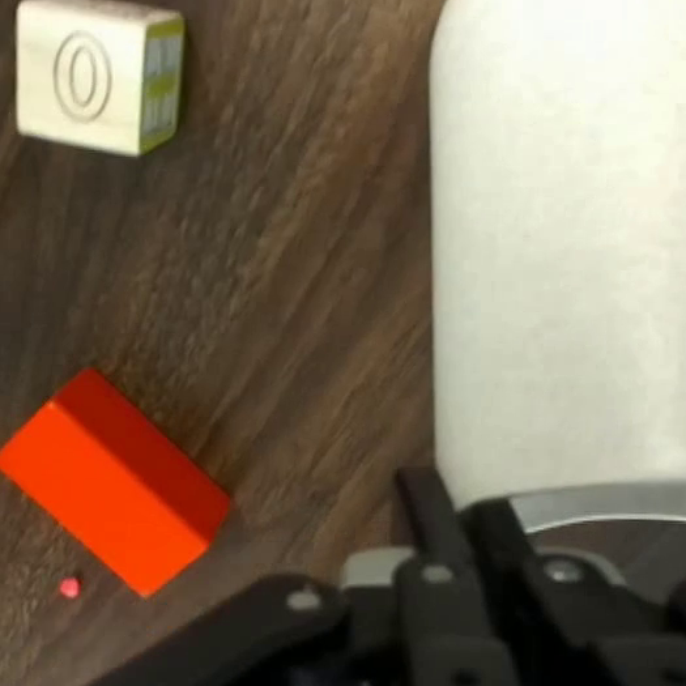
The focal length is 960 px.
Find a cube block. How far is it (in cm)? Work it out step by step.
Location: (99, 49)
Opposite edges: (16, 67), (180, 80)
Apparent size = √((180 − 16)² + (80 − 67)²) = 165 px
Physical size ≈ 3.9 cm
Depth = focal length × physical size ÷ apparent size = 960 × 3.9 ÷ 165 = 22.7 cm
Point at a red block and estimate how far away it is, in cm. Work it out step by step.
Location: (94, 463)
Opposite edges: (39, 412), (194, 558)
Apparent size = √((194 − 39)² + (558 − 412)²) = 213 px
Physical size ≈ 5.9 cm
Depth = focal length × physical size ÷ apparent size = 960 × 5.9 ÷ 213 = 26.6 cm
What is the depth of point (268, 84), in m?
0.241
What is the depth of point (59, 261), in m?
0.273
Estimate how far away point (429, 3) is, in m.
0.225
